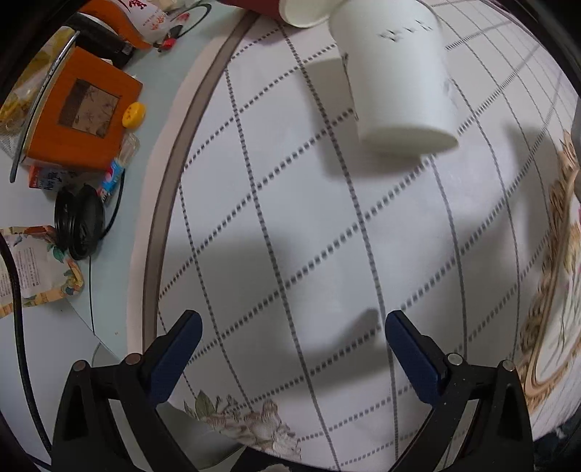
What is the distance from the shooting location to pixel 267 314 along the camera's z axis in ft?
0.449

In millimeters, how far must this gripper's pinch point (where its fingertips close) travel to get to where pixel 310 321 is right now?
16

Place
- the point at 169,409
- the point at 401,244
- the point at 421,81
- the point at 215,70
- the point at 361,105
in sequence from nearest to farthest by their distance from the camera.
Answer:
the point at 421,81
the point at 361,105
the point at 401,244
the point at 215,70
the point at 169,409

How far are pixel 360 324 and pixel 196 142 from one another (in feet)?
0.557

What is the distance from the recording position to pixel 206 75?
0.460 ft

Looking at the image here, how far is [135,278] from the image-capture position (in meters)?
0.163

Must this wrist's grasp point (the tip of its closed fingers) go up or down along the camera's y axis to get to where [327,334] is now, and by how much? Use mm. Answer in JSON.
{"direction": "down", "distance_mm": 20}

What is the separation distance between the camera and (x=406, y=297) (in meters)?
0.118

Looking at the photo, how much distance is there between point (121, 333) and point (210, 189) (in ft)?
0.653

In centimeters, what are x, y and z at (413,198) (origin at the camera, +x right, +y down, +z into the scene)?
(7.1, -2.8, 11.5)

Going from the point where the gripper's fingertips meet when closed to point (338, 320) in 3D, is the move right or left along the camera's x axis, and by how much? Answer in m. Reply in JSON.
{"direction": "right", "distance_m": 0.028}

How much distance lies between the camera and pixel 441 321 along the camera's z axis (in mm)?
114

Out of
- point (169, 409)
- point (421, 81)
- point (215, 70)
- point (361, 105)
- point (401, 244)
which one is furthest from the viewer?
point (169, 409)

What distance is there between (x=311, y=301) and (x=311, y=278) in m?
0.014

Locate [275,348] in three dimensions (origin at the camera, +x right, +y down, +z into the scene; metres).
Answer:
(-0.011, 0.068, 0.137)

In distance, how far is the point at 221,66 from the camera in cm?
13.8

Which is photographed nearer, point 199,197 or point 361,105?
point 361,105

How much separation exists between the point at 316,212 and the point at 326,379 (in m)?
0.110

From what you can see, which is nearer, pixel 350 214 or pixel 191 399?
pixel 350 214

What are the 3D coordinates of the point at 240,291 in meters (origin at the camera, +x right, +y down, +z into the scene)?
(-0.034, 0.030, 0.140)

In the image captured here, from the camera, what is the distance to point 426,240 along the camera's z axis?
0.115 m

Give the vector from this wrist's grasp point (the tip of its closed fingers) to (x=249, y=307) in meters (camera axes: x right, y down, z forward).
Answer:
(-0.028, 0.005, 0.009)

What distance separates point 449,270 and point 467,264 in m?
0.015

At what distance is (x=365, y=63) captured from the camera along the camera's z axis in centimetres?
7.3

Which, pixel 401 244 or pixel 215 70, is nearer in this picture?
pixel 401 244

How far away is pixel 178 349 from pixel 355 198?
11.9 cm

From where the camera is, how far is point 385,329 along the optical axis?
0.350 feet
